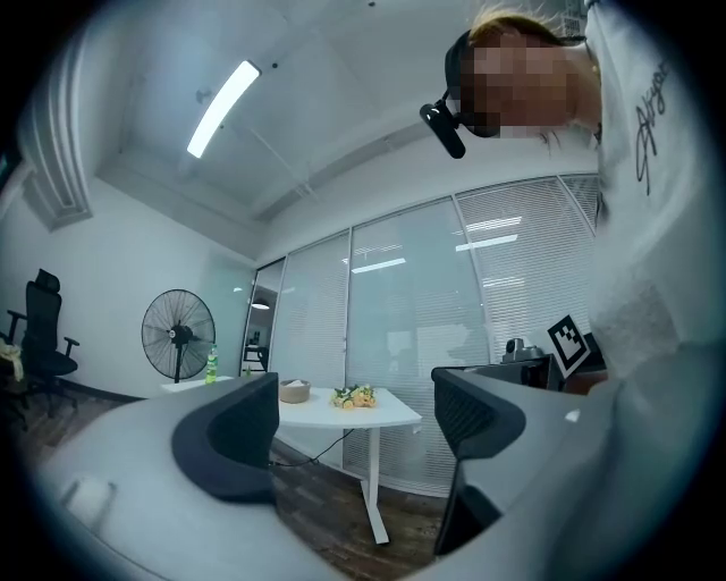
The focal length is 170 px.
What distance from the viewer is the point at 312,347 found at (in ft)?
5.276

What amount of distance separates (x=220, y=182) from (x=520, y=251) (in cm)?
405.3

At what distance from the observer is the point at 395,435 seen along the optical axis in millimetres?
1004

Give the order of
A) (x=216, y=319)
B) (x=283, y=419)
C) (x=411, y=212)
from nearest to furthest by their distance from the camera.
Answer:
(x=283, y=419)
(x=411, y=212)
(x=216, y=319)

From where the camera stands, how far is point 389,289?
1.405 meters

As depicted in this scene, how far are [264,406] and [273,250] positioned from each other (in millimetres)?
3026

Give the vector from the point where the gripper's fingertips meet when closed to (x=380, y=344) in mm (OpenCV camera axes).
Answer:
(119, 378, 1181)

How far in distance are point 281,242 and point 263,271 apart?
2.073 ft

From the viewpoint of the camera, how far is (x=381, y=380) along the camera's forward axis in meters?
1.192

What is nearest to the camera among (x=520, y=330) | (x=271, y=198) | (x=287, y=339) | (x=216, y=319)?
(x=520, y=330)

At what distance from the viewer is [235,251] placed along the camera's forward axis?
2.508m

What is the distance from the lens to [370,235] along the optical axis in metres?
1.708

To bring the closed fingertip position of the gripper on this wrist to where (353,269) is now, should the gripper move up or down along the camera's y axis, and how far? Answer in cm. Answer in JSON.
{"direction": "up", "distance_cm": 24.8}

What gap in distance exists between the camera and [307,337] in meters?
1.677

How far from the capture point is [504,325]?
91.2 centimetres

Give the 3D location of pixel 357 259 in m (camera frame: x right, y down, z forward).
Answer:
(-0.064, -0.298, 1.680)

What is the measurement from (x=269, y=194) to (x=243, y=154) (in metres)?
0.755

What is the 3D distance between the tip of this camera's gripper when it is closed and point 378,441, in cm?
102.9

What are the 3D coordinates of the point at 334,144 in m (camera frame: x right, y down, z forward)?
(-0.395, -1.897, 1.827)

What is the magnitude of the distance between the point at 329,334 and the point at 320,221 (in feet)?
4.987

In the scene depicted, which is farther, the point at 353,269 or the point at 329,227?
the point at 329,227

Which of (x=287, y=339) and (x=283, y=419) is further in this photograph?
(x=287, y=339)

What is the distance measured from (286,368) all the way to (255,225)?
2.794 metres

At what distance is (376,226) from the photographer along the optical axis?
171.1 centimetres

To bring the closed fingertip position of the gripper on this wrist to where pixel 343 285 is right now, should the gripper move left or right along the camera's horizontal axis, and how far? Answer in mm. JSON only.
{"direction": "left", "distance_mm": 216}

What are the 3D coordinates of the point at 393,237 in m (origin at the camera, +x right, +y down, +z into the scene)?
(0.272, -0.487, 1.562)

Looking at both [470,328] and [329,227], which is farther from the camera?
[329,227]
